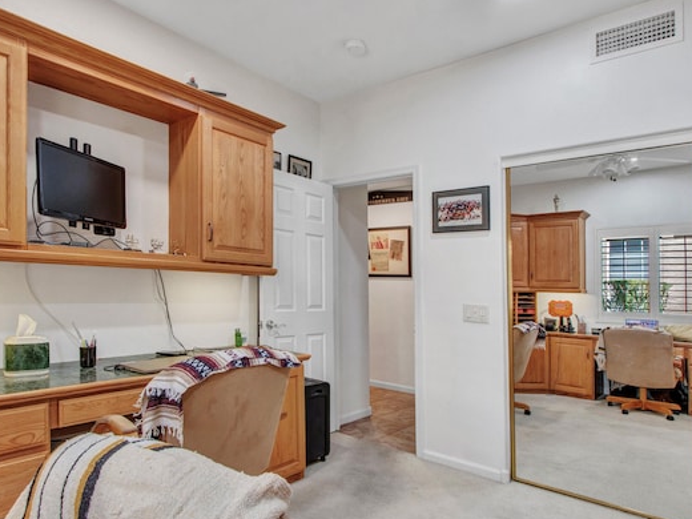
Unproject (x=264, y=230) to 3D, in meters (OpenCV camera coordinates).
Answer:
(-0.55, -0.19, 3.09)

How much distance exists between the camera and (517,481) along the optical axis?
313cm

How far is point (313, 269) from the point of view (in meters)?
3.79

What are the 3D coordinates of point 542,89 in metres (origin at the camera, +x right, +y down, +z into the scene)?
(1.25, -1.08, 3.03)

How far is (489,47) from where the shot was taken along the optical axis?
318 cm

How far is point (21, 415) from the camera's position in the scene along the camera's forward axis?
1.70m

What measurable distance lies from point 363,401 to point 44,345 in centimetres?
308

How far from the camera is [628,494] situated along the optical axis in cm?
276

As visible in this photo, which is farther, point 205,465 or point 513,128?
point 513,128

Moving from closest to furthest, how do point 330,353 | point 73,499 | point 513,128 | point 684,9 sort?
point 73,499 → point 684,9 → point 513,128 → point 330,353

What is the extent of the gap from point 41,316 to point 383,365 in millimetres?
4090

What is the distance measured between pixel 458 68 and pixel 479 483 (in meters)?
2.82

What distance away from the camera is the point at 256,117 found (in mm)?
3031

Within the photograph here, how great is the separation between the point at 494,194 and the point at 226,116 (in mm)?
1832

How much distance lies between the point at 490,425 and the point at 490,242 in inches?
47.7

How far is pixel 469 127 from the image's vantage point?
3.32 metres

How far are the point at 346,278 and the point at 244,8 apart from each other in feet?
8.05

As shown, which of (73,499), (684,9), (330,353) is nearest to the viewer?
(73,499)

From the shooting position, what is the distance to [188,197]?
9.10ft

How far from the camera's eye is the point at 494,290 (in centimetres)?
318

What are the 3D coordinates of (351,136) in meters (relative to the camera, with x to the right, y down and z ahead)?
(0.05, -1.04, 3.95)

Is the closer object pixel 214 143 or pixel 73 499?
pixel 73 499
